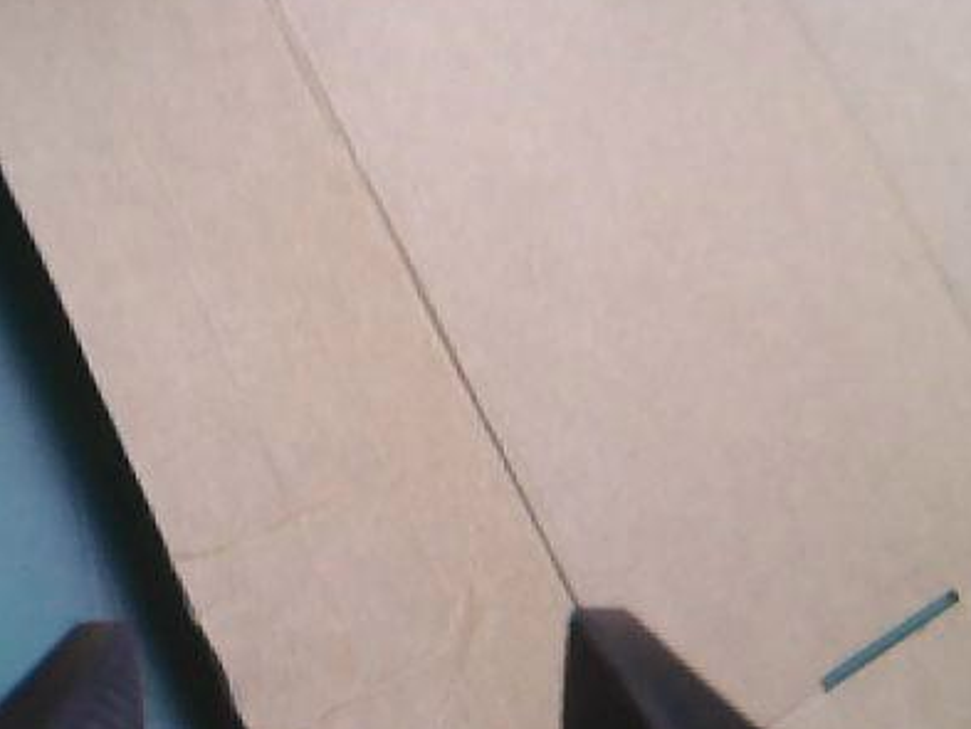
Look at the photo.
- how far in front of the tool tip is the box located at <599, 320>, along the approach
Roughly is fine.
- about 21cm
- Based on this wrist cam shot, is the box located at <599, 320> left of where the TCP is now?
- no
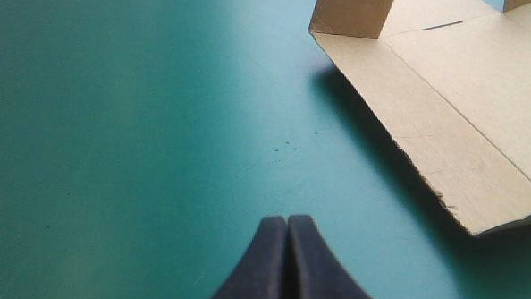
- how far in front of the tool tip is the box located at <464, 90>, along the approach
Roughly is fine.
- about 31cm
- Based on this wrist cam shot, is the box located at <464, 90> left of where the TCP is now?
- no
